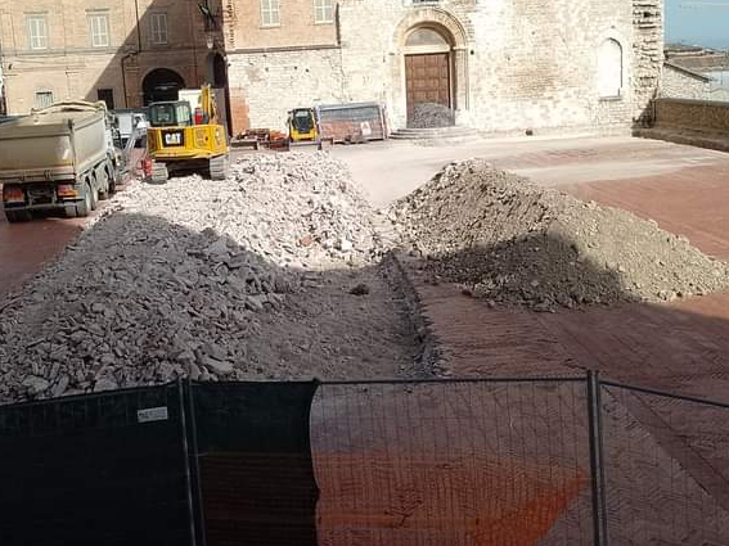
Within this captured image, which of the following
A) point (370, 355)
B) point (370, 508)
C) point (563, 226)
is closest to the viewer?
point (370, 508)

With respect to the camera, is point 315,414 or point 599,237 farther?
point 599,237

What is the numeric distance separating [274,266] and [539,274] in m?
4.56

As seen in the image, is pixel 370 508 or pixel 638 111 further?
pixel 638 111

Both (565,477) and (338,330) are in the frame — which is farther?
(338,330)

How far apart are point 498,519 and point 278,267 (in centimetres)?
974

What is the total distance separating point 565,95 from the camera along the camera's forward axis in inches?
1644

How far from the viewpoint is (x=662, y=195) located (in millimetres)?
22463

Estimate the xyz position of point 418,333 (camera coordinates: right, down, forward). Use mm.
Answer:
(724, 811, 13133)

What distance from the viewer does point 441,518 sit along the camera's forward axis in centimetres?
680

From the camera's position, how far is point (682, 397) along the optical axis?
5627mm

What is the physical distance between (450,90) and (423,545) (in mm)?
36602

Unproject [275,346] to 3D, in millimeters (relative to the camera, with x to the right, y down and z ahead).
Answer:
(-1133, 921, 12123)

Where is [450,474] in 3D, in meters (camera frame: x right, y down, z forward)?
(0.65, 1.54, 7.46)

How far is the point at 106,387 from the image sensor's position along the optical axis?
10025 millimetres

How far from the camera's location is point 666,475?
25.5 ft

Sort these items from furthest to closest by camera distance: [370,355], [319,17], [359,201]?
[319,17] > [359,201] > [370,355]

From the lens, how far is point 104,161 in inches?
1041

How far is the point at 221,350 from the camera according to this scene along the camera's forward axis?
11115mm

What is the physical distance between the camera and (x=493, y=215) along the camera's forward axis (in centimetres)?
1714

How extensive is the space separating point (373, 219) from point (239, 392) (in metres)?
16.4

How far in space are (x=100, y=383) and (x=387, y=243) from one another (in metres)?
9.96

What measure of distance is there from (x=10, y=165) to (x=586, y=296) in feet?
48.3
